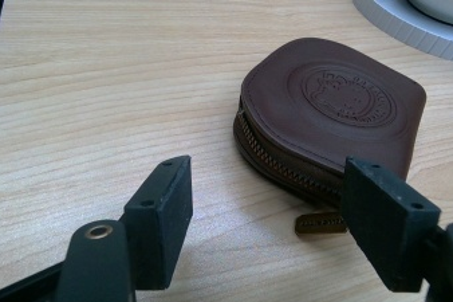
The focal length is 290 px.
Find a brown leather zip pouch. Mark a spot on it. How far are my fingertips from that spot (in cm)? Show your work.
Where the fingertips would meet: pixel (264, 180), depth ≈ 11.4 cm
Brown leather zip pouch: pixel (331, 106), depth ≈ 13.8 cm
Forward = object depth − fingertip depth = 13.8 − 11.4 = 2.4 cm
Right of the fingertips ≈ 3.4 cm
Down from the fingertips ≈ -3.3 cm
Straight-line distance = √(forward² + right² + down²) = √(2.4² + 3.4² + (-3.3)²) = 5.3 cm
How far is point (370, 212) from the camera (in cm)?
8.3
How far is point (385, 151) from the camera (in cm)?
12.8
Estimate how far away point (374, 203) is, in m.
0.08
